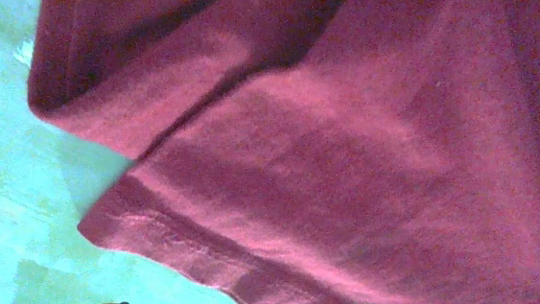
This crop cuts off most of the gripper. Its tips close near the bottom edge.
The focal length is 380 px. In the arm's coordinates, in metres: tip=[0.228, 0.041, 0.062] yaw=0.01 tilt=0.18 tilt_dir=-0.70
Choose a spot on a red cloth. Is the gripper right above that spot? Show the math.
Red cloth: pixel (324, 113)
Going straight down, the gripper lands at: (221, 187)
Gap right in the picture ≈ 0.032 m
Gap up in the picture ≈ 0.029 m
Picture right, in the arm's axes = (cos(yaw), sin(yaw)) = (cos(0.01), sin(0.01)) = (1.000, 0.010)
Picture up, in the arm's axes = (-sin(yaw), cos(yaw)) = (-0.010, 1.000)
Move = gap right * picture right + gap up * picture up = 0.032 * (1.000, 0.010) + 0.029 * (-0.010, 1.000) = (0.032, 0.029) m
Goal = tip + move = (0.228, 0.041) + (0.032, 0.029) = (0.260, 0.070) m
Length of the move = sqrt(0.032^2 + 0.029^2) = 0.043 m
Lined up (within 0.02 m)? 0.043 >= 0.02, so no
